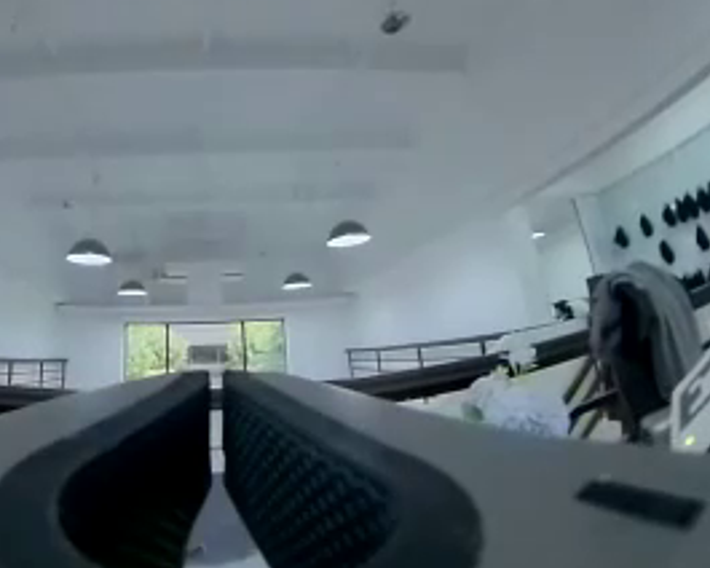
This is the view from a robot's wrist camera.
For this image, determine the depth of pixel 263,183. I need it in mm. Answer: 5276 millimeters.
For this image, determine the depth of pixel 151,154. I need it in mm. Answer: 3959 millimeters.
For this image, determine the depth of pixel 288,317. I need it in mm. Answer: 6670 millimeters.
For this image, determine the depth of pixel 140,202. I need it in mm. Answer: 4813 millimeters.
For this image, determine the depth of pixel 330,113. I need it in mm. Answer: 4203 millimeters.
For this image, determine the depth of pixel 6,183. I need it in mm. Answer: 3738 millimeters.
